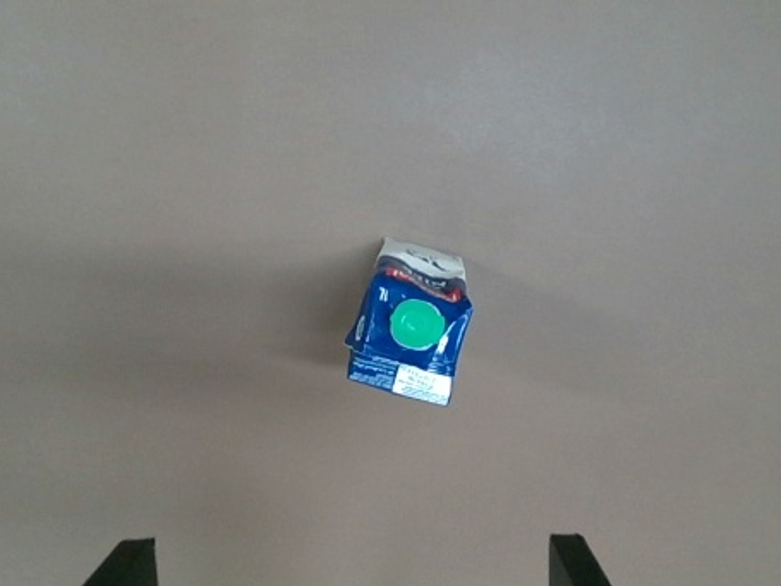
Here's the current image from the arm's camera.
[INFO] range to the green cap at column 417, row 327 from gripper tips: 0.28 metres
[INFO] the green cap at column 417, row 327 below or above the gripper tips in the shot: above
